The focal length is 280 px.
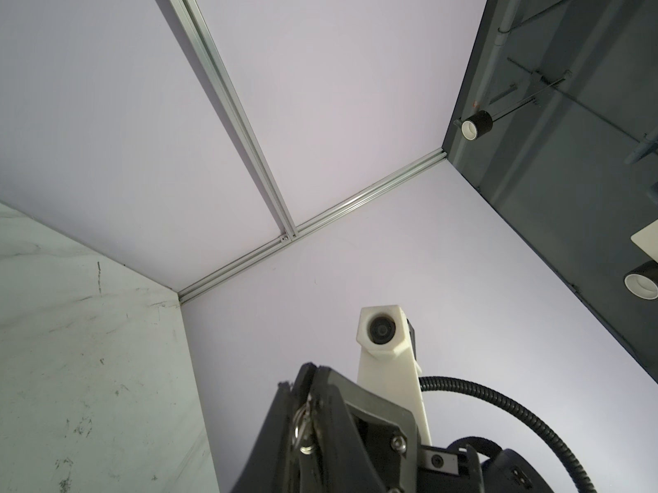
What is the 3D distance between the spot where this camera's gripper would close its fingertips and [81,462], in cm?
46.6

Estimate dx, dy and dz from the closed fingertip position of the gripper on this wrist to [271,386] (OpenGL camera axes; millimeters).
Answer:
(-147, -295, -634)

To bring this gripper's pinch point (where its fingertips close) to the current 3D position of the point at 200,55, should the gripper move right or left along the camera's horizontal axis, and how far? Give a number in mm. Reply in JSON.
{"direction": "left", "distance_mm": 179}

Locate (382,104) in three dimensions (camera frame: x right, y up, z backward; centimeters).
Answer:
(12.2, 30.9, -64.8)

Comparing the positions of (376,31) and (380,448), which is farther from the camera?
(376,31)

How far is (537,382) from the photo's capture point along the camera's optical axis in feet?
2.215

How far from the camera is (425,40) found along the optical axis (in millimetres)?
570

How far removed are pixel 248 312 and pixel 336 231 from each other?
0.355m

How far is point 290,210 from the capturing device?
0.785m

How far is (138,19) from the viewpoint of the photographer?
0.342 m

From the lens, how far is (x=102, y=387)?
1.413 feet

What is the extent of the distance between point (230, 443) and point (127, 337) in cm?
36.2

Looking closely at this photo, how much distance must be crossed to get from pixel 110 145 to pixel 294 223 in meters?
0.463

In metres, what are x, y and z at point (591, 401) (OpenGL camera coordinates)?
(0.573, -0.318, -0.651)

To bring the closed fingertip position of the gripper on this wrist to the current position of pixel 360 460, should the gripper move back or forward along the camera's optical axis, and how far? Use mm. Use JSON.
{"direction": "back", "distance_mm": 30}

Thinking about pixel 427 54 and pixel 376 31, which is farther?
pixel 427 54

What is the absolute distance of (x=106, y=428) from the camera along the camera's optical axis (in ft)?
1.333

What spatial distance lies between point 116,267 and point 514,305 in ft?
3.154

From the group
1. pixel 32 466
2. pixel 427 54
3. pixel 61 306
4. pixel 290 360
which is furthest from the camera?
pixel 290 360

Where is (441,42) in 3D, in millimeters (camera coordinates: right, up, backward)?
(236, 403, -596)

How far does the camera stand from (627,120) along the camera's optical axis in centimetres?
196.6

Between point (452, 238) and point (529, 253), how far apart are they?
0.640 ft

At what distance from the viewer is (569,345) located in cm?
69.7

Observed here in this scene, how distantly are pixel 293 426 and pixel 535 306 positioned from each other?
2.767 ft

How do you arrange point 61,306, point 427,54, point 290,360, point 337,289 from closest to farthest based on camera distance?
point 61,306, point 427,54, point 290,360, point 337,289

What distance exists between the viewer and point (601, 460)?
613 millimetres
